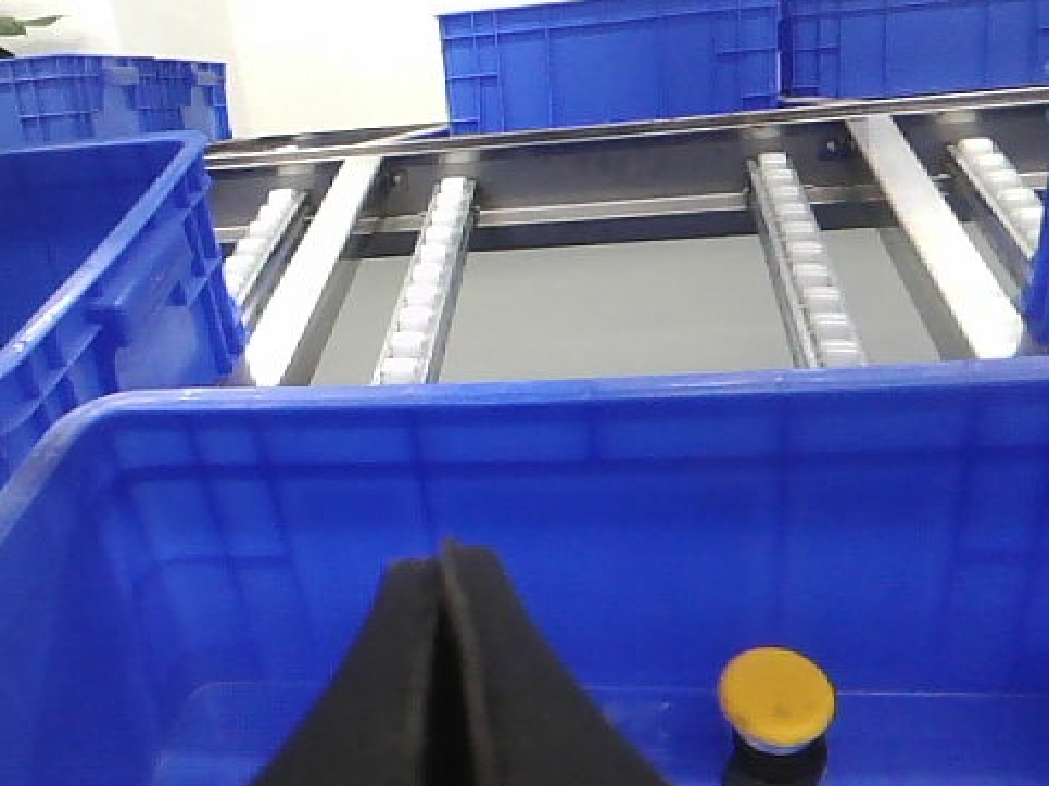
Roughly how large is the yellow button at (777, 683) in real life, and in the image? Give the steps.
True size: about 3.5 cm
Edges: (777, 648), (777, 748)
Size in the image = 748 - 648 = 100 px
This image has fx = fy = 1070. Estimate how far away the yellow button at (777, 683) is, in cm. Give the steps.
Depth = focal length * true size / size in the image = 1070 * 3.5 / 100 = 37.5 cm
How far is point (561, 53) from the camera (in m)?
1.407
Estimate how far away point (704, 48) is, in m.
1.389
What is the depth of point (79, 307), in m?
0.548
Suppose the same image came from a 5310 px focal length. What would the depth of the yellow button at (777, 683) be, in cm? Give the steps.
Depth = focal length * true size / size in the image = 5310 * 3.5 / 100 = 185.8 cm
